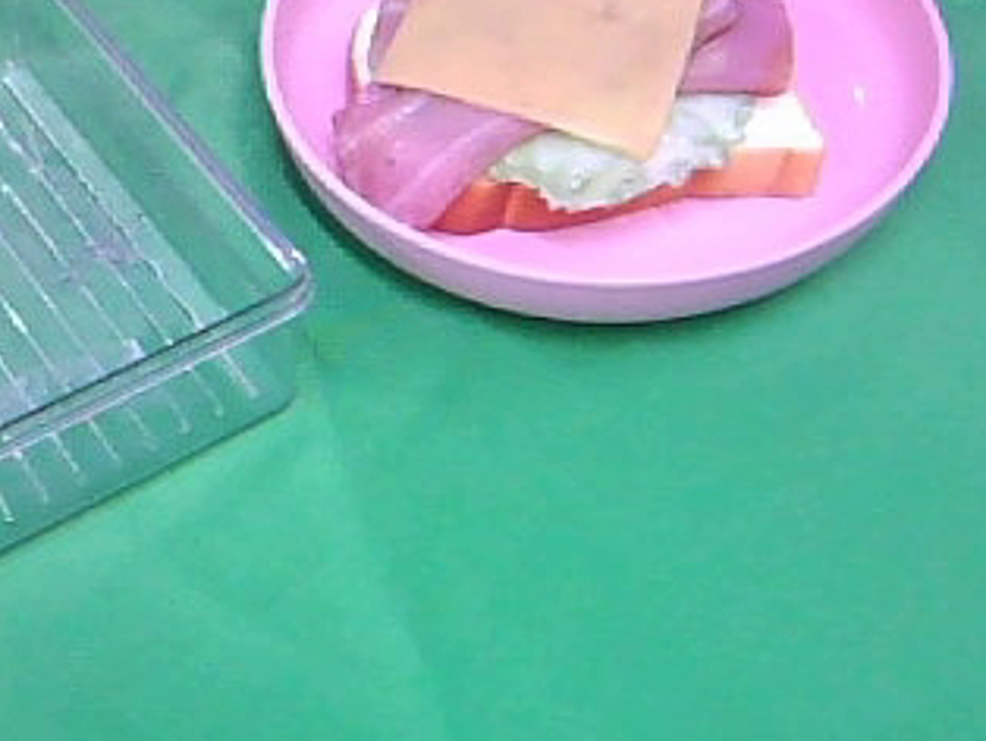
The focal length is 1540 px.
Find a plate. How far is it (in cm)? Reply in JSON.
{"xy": [874, 67], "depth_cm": 49.5}
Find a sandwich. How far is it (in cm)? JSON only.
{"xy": [560, 80], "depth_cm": 46.2}
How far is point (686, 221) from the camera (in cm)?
47.3
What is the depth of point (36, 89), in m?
0.51
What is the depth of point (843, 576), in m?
0.41
